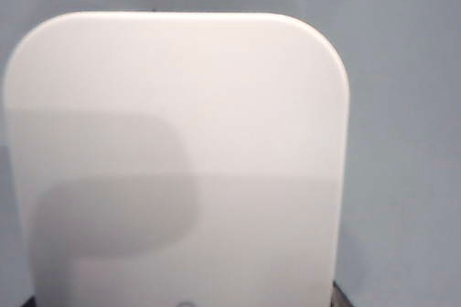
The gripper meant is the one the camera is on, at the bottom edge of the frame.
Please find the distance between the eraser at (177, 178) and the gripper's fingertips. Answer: About 31 mm.
